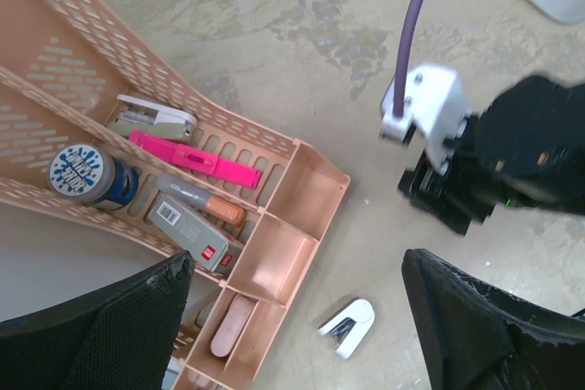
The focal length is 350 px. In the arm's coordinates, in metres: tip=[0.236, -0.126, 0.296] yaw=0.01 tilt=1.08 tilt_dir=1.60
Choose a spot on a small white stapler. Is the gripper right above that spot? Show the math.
Small white stapler: pixel (349, 324)
Going straight down, the gripper lands at: (319, 276)
Gap right in the image: about 0.035 m
Gap up in the image: about -0.052 m
Image right, in the arm's axes = (cos(yaw), sin(yaw)) = (cos(0.01), sin(0.01)) = (1.000, 0.010)
Image up, in the arm's axes = (-sin(yaw), cos(yaw)) = (-0.010, 1.000)
Move = gap right * image right + gap up * image up = 0.035 * (1.000, 0.010) + (-0.052) * (-0.010, 1.000) = (0.036, -0.052) m
Goal = tip + move = (0.236, -0.126) + (0.036, -0.052) = (0.272, -0.178) m
Length of the move = sqrt(0.036^2 + (-0.052)^2) = 0.063 m
Lined up (within 0.02 m)? 0.063 >= 0.02, so no
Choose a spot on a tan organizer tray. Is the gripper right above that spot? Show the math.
Tan organizer tray: pixel (60, 57)
Going straight down, the gripper lands at: (319, 276)
Gap right in the image: about -0.261 m
Gap up in the image: about 0.211 m
Image right, in the arm's axes = (cos(yaw), sin(yaw)) = (cos(0.01), sin(0.01)) = (1.000, 0.010)
Image up, in the arm's axes = (-sin(yaw), cos(yaw)) = (-0.010, 1.000)
Move = gap right * image right + gap up * image up = -0.261 * (1.000, 0.010) + 0.211 * (-0.010, 1.000) = (-0.263, 0.208) m
Goal = tip + move = (0.236, -0.126) + (-0.263, 0.208) = (-0.027, 0.082) m
Length of the move = sqrt((-0.263)^2 + 0.208^2) = 0.335 m
Lined up (within 0.02 m)? 0.335 >= 0.02, so no
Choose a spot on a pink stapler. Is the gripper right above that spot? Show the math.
Pink stapler: pixel (179, 154)
Going straight down, the gripper lands at: (319, 276)
Gap right in the image: about -0.167 m
Gap up in the image: about 0.140 m
Image right, in the arm's axes = (cos(yaw), sin(yaw)) = (cos(0.01), sin(0.01)) = (1.000, 0.010)
Image up, in the arm's axes = (-sin(yaw), cos(yaw)) = (-0.010, 1.000)
Move = gap right * image right + gap up * image up = -0.167 * (1.000, 0.010) + 0.140 * (-0.010, 1.000) = (-0.168, 0.138) m
Goal = tip + move = (0.236, -0.126) + (-0.168, 0.138) = (0.068, 0.012) m
Length of the move = sqrt((-0.168)^2 + 0.138^2) = 0.217 m
Lined up (within 0.02 m)? 0.217 >= 0.02, so no
